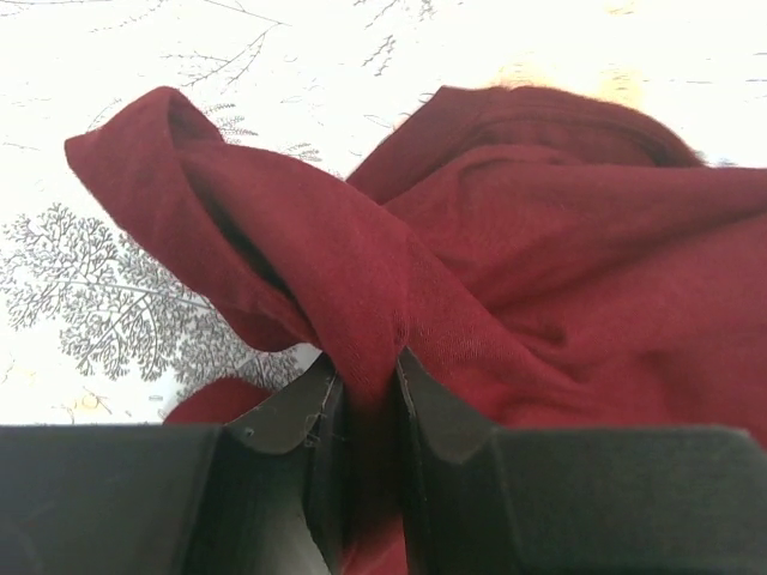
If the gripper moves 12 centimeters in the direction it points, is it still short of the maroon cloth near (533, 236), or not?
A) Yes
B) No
B
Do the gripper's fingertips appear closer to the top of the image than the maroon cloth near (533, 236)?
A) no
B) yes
A
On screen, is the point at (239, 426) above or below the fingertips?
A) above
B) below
B
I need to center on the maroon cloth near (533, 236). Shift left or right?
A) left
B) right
B
